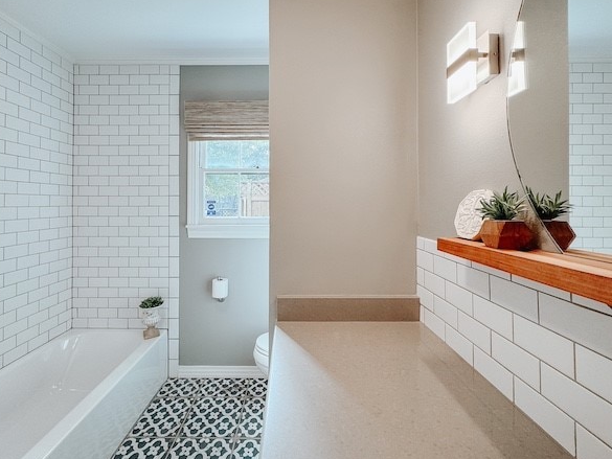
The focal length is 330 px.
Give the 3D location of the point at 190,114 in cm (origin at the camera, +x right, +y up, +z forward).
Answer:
(-96, 96, 276)

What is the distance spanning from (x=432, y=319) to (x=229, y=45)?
98.5 inches

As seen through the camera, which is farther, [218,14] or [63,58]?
[63,58]

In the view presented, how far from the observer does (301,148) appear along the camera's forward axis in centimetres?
141

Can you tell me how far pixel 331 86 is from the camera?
1.41 meters

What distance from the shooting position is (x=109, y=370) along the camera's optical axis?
2649 mm

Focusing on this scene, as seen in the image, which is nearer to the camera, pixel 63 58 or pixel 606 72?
pixel 606 72

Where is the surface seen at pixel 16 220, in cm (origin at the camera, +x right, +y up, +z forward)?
(-199, 7, 227)

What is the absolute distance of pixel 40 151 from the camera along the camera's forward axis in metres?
2.46

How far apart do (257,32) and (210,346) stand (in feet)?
8.30

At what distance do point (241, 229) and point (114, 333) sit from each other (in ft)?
4.47

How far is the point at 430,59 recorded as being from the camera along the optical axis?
4.20ft

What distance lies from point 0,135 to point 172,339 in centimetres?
189

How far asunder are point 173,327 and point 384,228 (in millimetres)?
2204

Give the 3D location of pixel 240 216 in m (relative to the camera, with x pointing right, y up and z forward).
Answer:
(-0.57, 0.11, 2.89)

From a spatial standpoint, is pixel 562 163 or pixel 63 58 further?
pixel 63 58

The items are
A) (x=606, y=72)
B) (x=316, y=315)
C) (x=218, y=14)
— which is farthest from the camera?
(x=218, y=14)

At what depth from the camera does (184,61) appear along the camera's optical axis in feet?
9.14

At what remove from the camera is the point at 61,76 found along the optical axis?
2.65 m

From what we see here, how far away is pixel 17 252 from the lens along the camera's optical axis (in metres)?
2.29

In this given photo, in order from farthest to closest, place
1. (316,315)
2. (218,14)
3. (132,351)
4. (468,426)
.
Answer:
(132,351) → (218,14) → (316,315) → (468,426)

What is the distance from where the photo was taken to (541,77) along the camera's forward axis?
0.68 metres

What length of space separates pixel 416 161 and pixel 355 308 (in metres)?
0.67
